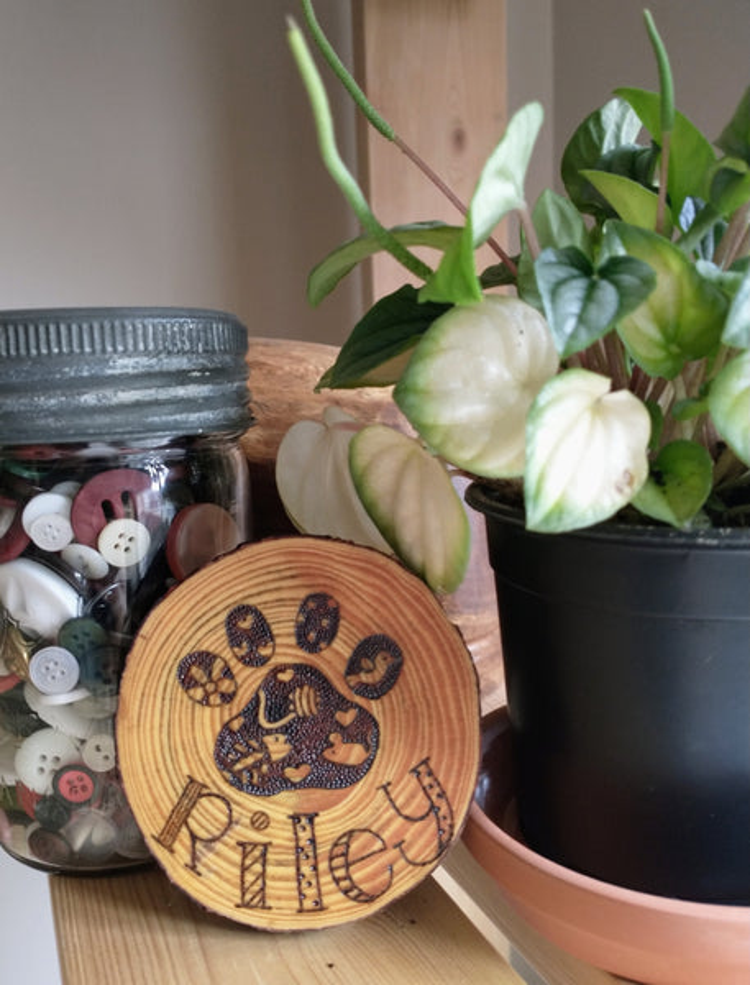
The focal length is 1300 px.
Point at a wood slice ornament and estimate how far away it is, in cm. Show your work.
Pixel: (299, 734)
Opposite edges: (286, 928), (312, 537)
Size in the image = sqrt((312 - 286)**2 + (928 - 537)**2) = 392 px
Physical size ~ 8.9 cm
Depth = focal length * physical size / size in the image = 1300 * 8.9 / 392 = 29.5 cm
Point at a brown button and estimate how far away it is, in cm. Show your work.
Pixel: (114, 503)
Opposite edges: (71, 521), (151, 485)
Size in the image = sqrt((151 - 71)**2 + (521 - 485)**2) = 88 px
Physical size ~ 2.1 cm
Depth = focal length * physical size / size in the image = 1300 * 2.1 / 88 = 31.0 cm
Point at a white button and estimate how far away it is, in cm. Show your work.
Pixel: (43, 759)
Opposite edges: (22, 782), (66, 736)
Size in the image = sqrt((66 - 22)**2 + (782 - 736)**2) = 64 px
Physical size ~ 1.5 cm
Depth = focal length * physical size / size in the image = 1300 * 1.5 / 64 = 30.5 cm
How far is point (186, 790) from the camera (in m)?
0.294
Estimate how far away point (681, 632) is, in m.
0.257
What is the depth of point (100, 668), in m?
0.309
